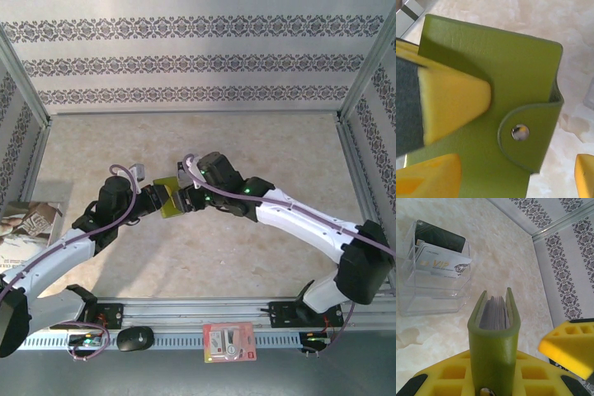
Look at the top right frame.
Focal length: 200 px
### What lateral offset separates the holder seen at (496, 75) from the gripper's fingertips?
The side offset from the fingertips to the holder seen at (496, 75) works out to 1.1 centimeters to the left.

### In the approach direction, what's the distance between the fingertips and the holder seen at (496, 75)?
Moving straight along its axis, the tool tip reaches the level of the holder seen at (496, 75) after 3.3 centimeters.

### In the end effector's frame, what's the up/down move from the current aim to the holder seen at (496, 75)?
The gripper's vertical error to the holder seen at (496, 75), expressed in its own frame, is 3.1 centimeters up.

